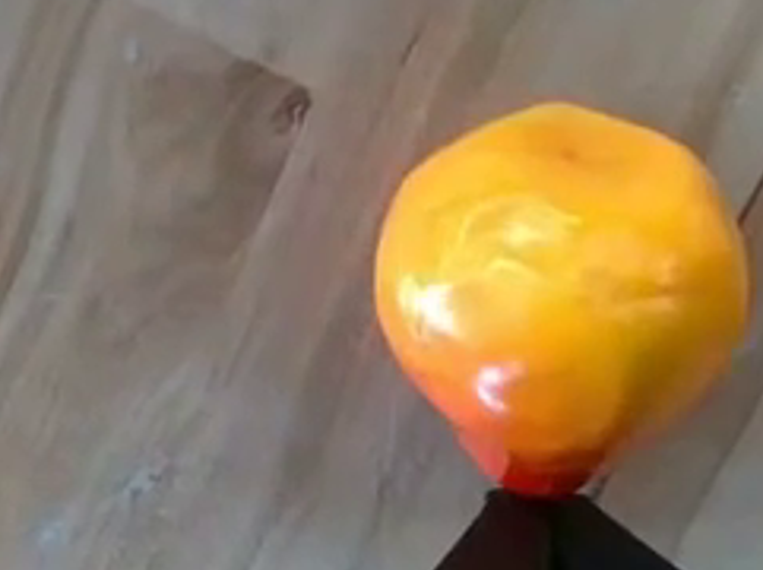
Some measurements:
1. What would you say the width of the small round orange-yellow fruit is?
It's about 3.2 centimeters across.
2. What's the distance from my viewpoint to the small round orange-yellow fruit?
Estimated at 8.6 centimeters.
